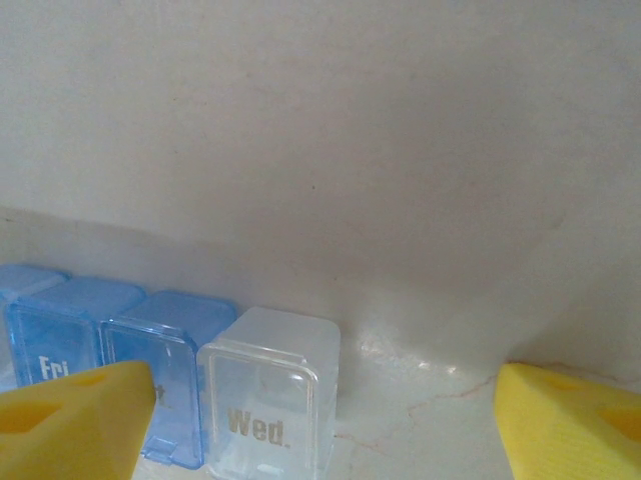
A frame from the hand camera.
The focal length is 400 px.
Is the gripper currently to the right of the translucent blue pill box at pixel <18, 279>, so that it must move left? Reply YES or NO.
YES
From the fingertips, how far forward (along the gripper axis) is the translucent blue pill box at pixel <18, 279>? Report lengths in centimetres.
Roughly 2.9 centimetres.
